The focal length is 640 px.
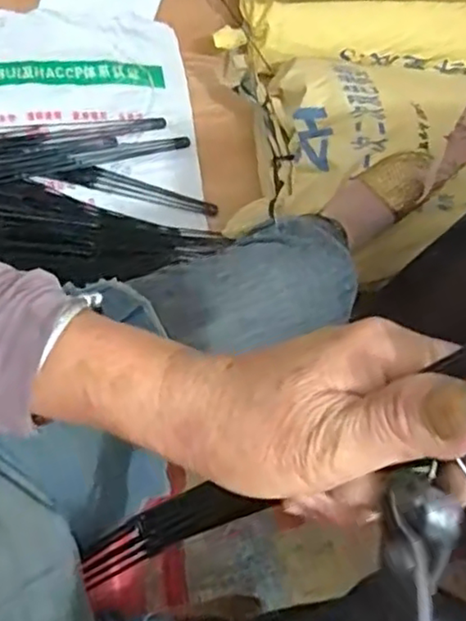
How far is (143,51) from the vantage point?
1.265m

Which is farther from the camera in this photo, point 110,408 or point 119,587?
point 119,587

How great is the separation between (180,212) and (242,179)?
134 millimetres

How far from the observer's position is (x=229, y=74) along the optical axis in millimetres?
1258

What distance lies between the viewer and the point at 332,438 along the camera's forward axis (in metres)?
0.206

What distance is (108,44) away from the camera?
1.260 meters

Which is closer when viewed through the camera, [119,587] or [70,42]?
[119,587]

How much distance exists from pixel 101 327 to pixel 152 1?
1.262 m

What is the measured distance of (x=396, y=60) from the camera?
47.00 inches

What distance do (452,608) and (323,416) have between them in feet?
1.262

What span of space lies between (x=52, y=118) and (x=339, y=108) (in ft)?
1.824

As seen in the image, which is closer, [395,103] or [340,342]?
[340,342]

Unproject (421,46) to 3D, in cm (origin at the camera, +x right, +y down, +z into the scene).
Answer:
(37.9, -53.1, 121.1)

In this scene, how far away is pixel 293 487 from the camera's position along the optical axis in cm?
21.4

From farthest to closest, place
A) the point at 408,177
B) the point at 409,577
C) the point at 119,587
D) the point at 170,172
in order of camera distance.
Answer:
the point at 170,172
the point at 408,177
the point at 119,587
the point at 409,577

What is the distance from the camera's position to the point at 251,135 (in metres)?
1.210

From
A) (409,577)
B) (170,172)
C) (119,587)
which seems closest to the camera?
(409,577)

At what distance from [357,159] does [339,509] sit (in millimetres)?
786

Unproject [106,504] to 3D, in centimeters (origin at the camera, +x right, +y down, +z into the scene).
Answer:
(-8.4, 12.9, 46.0)

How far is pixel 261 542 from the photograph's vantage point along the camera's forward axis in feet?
3.437

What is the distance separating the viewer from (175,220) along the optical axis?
3.851 feet

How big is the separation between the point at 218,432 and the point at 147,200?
100.1 centimetres

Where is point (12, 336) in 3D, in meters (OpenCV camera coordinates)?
(-0.082, 0.009, 0.249)
